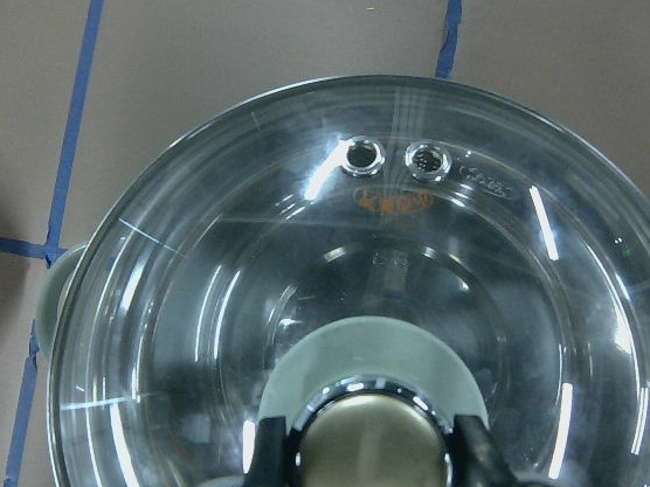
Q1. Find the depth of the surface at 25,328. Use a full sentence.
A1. The z-distance from the camera to the surface at 25,328 is 37.1 cm.

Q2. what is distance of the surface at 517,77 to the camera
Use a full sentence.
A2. From the viewpoint of this photo, the surface at 517,77 is 34.1 cm away.

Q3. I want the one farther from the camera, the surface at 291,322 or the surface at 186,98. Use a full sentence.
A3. In terms of distance to the camera, between the surface at 291,322 and the surface at 186,98 the larger belongs to the surface at 186,98.

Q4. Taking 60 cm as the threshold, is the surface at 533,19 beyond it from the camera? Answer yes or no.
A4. no

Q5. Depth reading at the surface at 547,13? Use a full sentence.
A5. The distance between the lens and the surface at 547,13 is 34.1 cm.

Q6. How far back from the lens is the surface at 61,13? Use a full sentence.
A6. The scene depth at the surface at 61,13 is 38.3 cm.

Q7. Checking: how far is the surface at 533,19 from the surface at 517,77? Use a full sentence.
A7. A string stretched from the surface at 533,19 to the surface at 517,77 would measure 3.9 cm.

